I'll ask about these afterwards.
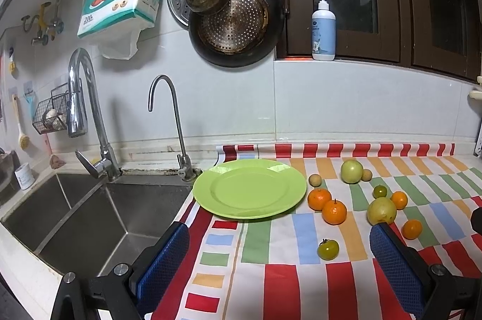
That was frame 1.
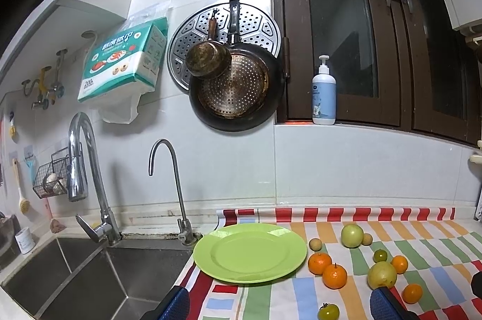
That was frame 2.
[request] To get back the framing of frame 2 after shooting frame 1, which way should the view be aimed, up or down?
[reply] up
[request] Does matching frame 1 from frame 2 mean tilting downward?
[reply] yes
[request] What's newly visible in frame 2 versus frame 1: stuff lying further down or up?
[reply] up
